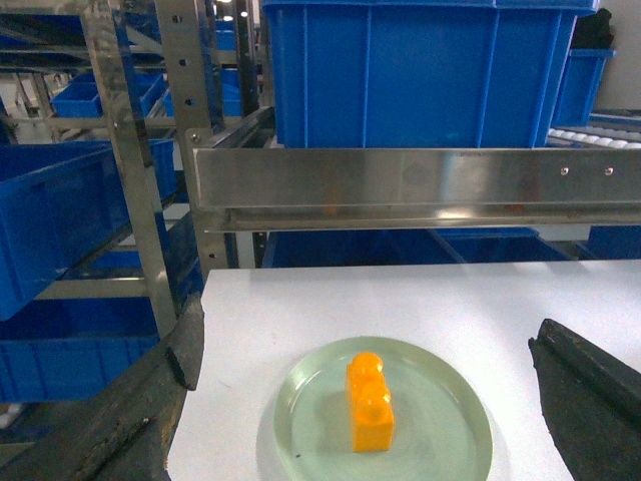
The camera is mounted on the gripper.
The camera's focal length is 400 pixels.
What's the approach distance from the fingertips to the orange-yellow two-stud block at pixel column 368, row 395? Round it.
The orange-yellow two-stud block at pixel column 368, row 395 is 14cm ahead.
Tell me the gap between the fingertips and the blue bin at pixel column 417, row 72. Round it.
It measures 41cm.
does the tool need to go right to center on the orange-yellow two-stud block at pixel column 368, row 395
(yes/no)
yes
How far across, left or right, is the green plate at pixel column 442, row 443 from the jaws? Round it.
9cm to the right, approximately.
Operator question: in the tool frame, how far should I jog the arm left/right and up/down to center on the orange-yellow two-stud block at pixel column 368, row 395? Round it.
Go 2cm to the right and 19cm down.
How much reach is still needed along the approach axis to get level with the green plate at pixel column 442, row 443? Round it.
About 13cm, forward only.
